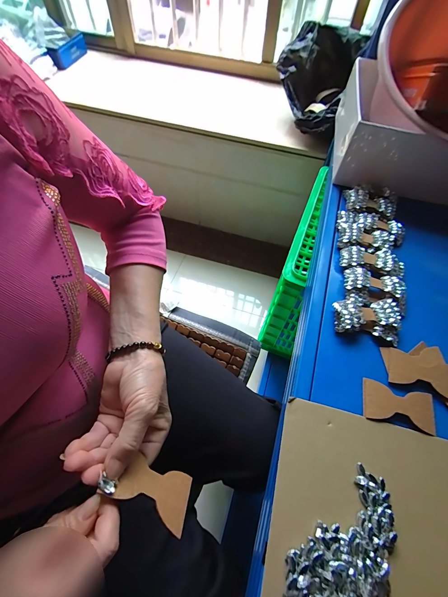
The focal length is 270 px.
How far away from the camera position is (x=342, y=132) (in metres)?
0.903

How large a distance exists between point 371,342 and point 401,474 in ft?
0.507

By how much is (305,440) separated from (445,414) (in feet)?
0.586

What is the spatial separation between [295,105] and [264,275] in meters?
0.643

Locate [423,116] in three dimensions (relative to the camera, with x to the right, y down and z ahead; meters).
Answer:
(0.335, -0.306, 0.453)

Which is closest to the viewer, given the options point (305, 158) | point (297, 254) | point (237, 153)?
point (297, 254)

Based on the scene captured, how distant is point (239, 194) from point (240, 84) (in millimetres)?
479

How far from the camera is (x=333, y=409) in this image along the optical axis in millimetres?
326

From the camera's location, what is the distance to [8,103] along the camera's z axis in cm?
16.9

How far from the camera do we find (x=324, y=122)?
86.0cm

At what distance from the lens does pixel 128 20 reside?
1.214m

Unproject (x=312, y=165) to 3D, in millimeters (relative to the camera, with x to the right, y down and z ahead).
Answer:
(316, -475, 968)

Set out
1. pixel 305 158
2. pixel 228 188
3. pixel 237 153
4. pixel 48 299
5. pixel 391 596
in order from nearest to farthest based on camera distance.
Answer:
pixel 48 299
pixel 391 596
pixel 305 158
pixel 237 153
pixel 228 188

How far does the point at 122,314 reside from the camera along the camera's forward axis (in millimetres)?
286

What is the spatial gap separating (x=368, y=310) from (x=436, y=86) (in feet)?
1.269

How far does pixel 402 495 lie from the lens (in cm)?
28.3

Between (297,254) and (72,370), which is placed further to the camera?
(297,254)

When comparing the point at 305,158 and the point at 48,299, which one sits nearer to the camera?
the point at 48,299

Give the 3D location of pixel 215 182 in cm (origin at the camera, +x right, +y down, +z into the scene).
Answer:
(-3.9, -51.8, 120.4)

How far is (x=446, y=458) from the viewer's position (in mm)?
304

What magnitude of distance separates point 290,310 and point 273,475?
447mm

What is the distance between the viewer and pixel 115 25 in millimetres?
1263

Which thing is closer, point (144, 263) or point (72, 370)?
point (72, 370)
